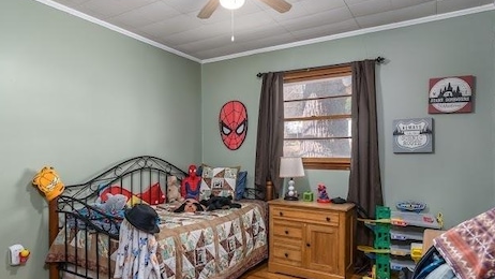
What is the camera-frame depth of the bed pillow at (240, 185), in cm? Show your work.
Opposite edges: (243, 170), (239, 200)
True size across the view ≈ 37.0 cm
Size in the image = √((243 − 239)² + (200 − 170)²) = 30 px
Focal length ≈ 320 px
Depth = focal length × true size / size in the image = 320 × 37.0 / 30 = 394.7 cm
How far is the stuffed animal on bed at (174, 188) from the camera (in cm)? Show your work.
Opposite edges: (173, 174), (173, 202)
True size across the view ≈ 33.6 cm
Size in the image = 202 − 174 = 28 px
Depth = focal length × true size / size in the image = 320 × 33.6 / 28 = 384.0 cm
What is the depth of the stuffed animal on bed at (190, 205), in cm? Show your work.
Opposite edges: (174, 209), (204, 209)
True size across the view ≈ 31.1 cm
Size in the image = 204 − 174 = 30 px
Depth = focal length × true size / size in the image = 320 × 31.1 / 30 = 331.7 cm
